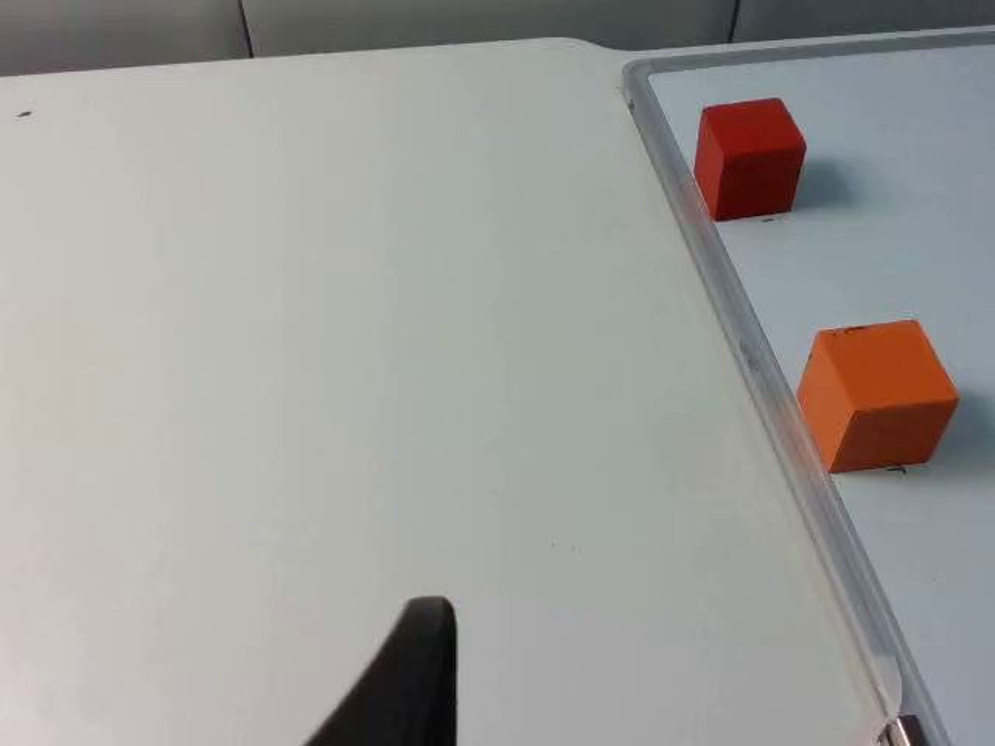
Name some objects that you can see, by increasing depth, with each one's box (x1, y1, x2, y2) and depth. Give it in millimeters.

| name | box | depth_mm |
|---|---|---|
| orange cube | [798, 320, 958, 472] | 430 |
| red cube | [695, 98, 805, 221] | 558 |

